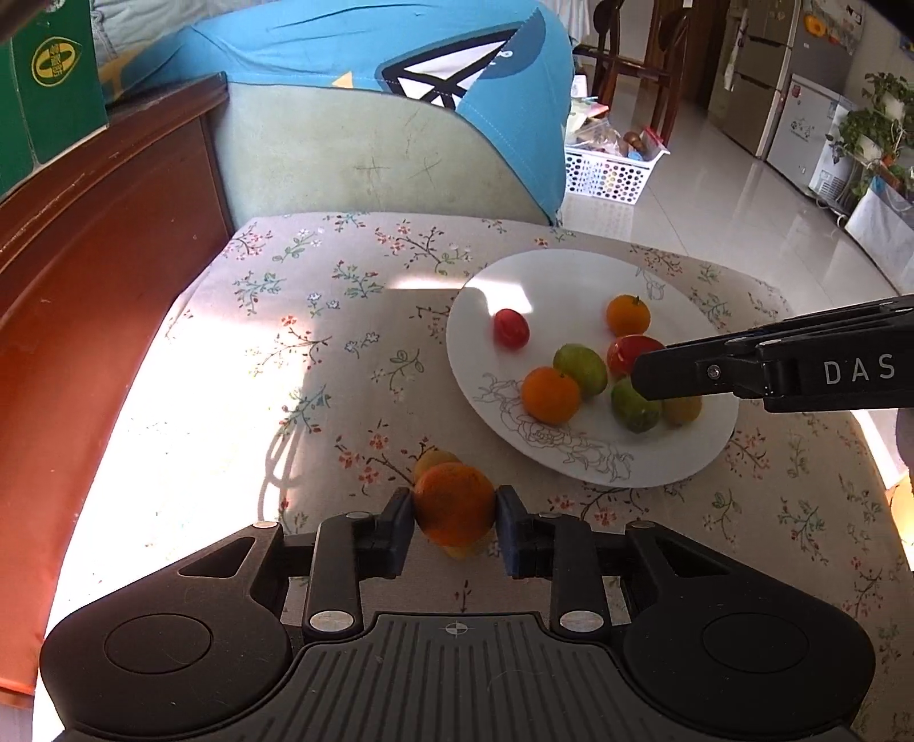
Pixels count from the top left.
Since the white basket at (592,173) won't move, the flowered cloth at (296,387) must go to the right in the image to meet it.
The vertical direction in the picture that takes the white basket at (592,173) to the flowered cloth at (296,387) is down.
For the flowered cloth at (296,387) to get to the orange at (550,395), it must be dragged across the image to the right.
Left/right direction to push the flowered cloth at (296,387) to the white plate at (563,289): right.
